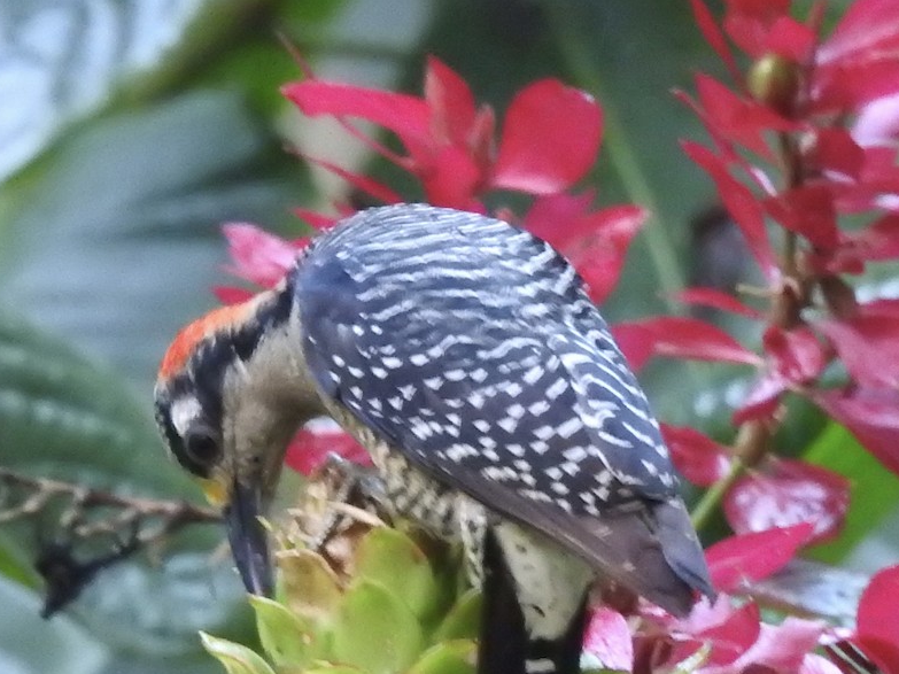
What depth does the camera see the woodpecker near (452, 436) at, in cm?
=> 44.8 cm
